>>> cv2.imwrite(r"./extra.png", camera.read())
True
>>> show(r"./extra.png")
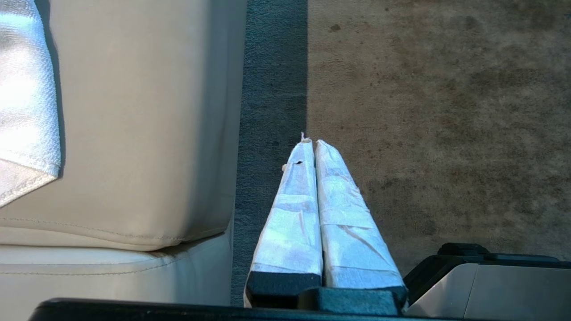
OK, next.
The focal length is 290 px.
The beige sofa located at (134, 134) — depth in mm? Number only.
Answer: 243
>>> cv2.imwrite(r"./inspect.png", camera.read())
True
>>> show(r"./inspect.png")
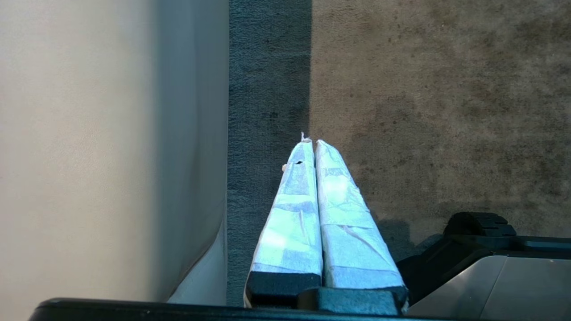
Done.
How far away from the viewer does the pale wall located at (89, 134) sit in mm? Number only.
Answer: 161
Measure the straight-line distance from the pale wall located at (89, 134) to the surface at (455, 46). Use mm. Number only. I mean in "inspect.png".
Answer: 639
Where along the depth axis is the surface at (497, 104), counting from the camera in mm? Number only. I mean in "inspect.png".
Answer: 570
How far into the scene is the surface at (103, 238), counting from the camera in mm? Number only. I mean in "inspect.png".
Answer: 170
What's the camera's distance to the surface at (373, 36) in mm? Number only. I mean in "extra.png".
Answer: 719
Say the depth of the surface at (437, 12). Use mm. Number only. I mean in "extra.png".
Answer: 722
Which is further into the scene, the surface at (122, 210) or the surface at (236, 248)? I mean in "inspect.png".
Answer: surface at (236, 248)
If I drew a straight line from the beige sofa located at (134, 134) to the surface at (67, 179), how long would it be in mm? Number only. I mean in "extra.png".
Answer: 66
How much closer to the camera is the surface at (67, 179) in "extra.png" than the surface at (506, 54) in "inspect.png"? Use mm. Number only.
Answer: 323
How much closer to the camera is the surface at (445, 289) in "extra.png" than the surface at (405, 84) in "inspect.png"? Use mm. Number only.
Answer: 183
